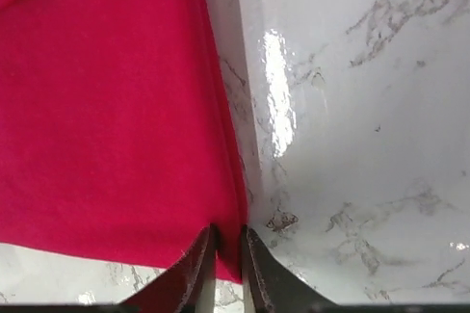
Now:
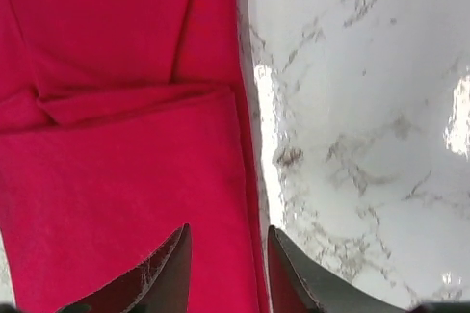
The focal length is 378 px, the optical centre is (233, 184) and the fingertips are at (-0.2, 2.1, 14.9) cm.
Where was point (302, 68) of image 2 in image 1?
[295, 118]
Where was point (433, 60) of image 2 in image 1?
out of view
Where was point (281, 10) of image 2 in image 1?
[264, 39]
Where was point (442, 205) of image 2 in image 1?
out of view
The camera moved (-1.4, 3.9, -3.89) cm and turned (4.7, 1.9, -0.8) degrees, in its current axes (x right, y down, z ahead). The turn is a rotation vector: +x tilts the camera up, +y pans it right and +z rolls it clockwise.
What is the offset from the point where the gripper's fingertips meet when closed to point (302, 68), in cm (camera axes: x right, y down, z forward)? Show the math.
Same point in image 1: (295, 118)
Lens distortion: small
Without the rotation = (295, 118) rotated by (-4.7, -1.9, 0.8) degrees = (282, 151)
Shift in y = 151 - 68 = 83 px
Pixels from centre = 151 - 184 = -33 px
Depth = (focal length · move down - pixels from centre · move ahead) / shift = (378 · 3.9 - (-33) · (-3.89)) / 83 = (1474.2 - 128.37) / 83 = 1345.83 / 83 = 16.2 cm
Right of the camera = (x - centre x) · depth / focal length = (302 - 233) · 16.2 / 378 = 3.0 cm
Down from the camera = (y - centre y) · depth / focal length = (68 - 184) · 16.2 / 378 = -5.0 cm
From the fingertips = (right, down, depth) - fingertips = (3.0, -5.0, 16.2) - (-0.2, 2.1, 14.9) = (3.2, -7.1, 1.3) cm
Between the fingers? no
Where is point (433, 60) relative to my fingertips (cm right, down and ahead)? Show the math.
Same point in image 1: out of view, so can't triangulate
Estimated depth ≈ 14.1 cm
Right of the camera ≈ 7.6 cm
Down from the camera ≈ -4.7 cm
From the fingertips = (right, down, depth) - fingertips = (7.6, -4.7, 14.1) - (-0.2, 2.1, 14.9) = (7.8, -6.8, -0.8) cm
Between the fingers? no
